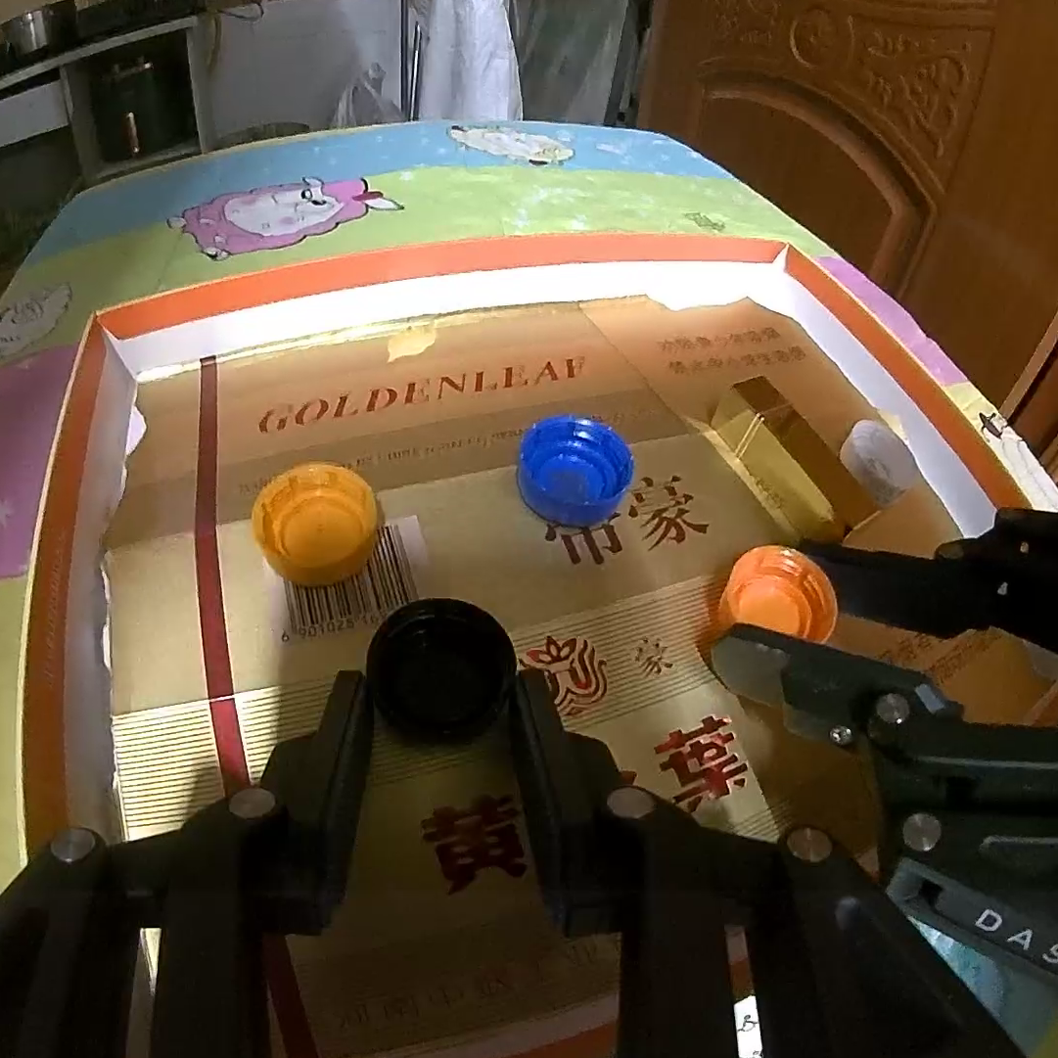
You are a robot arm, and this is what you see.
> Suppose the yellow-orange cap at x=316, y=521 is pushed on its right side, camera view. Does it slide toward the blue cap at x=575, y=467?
no
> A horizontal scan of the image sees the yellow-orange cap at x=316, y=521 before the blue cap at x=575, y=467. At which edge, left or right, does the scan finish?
right
